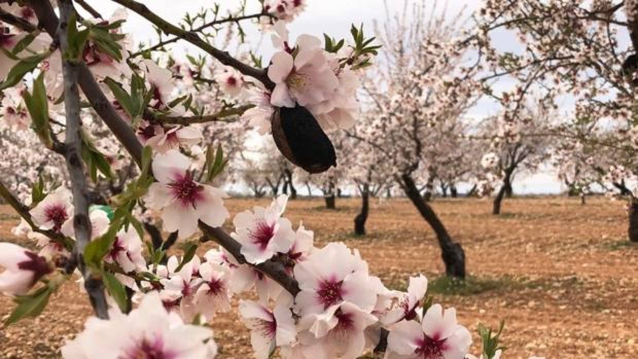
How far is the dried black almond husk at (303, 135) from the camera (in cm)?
34.8
